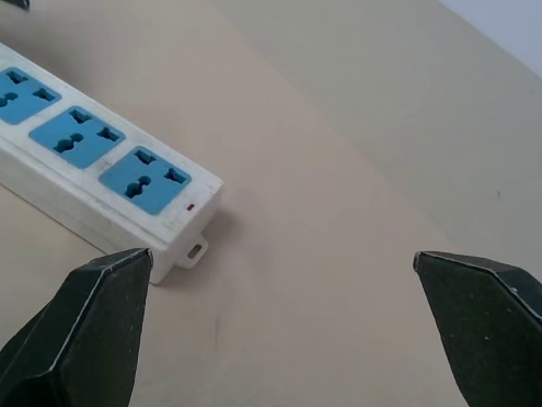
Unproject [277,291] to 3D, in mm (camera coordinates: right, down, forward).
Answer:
(3, 44, 215)

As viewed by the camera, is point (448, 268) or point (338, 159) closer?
point (448, 268)

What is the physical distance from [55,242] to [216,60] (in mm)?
192

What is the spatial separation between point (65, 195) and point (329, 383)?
14.2cm

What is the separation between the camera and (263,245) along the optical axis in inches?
9.05

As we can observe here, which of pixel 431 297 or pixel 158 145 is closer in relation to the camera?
pixel 431 297

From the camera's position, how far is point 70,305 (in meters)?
0.066

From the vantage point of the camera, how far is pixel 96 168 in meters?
0.189

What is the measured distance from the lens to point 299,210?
25.5cm

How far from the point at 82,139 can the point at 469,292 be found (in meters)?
0.175

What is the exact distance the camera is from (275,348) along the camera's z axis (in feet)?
0.638

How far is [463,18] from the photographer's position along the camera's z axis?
0.550m

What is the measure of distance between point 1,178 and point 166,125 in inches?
3.92

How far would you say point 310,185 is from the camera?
0.273 m

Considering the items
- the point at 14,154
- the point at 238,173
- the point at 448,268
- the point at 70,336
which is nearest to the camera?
the point at 70,336

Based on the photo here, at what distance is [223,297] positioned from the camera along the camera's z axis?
0.661 feet

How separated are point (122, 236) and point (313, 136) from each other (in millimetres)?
168

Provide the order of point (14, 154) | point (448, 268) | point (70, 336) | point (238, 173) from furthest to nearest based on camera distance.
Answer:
point (238, 173) > point (14, 154) > point (448, 268) > point (70, 336)

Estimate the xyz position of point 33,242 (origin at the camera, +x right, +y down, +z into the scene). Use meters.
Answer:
(-0.107, 0.018, 0.187)

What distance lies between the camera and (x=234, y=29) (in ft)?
1.180

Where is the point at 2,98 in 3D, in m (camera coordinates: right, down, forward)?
(-0.125, -0.049, 0.197)

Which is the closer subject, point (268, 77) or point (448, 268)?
point (448, 268)
